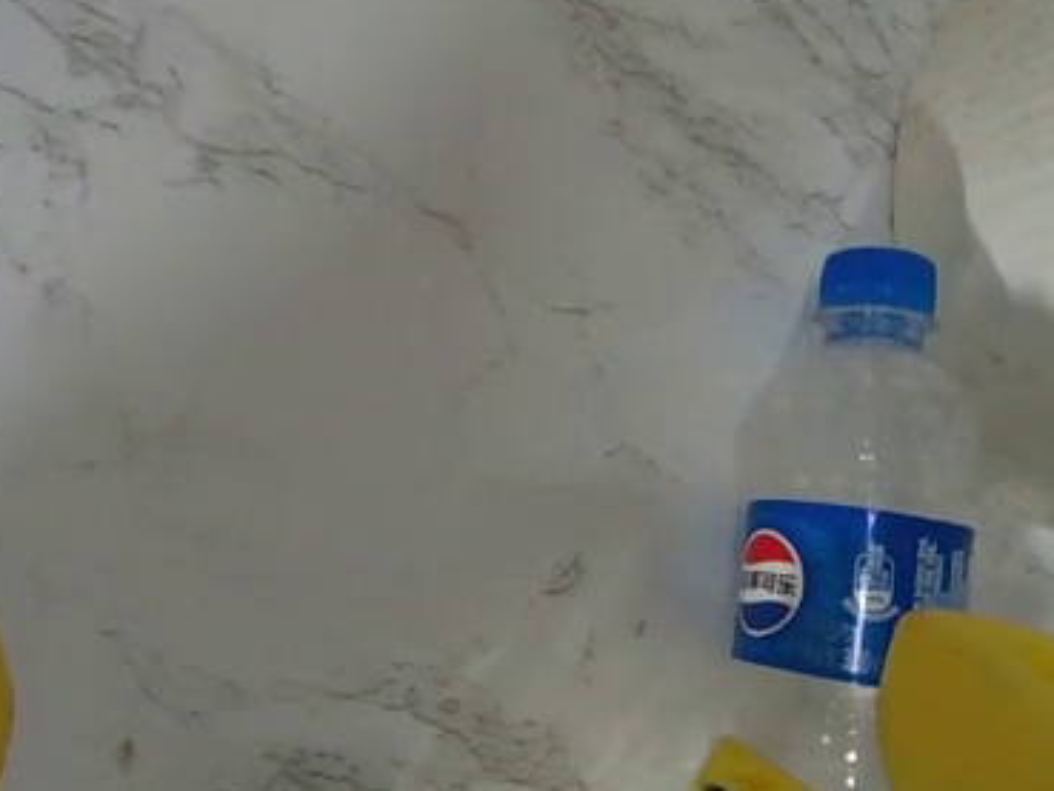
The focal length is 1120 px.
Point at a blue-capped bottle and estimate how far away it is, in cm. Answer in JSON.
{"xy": [858, 435], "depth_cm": 28.5}
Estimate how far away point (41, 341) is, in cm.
25.2
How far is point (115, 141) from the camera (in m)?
0.26
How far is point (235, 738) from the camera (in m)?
0.26
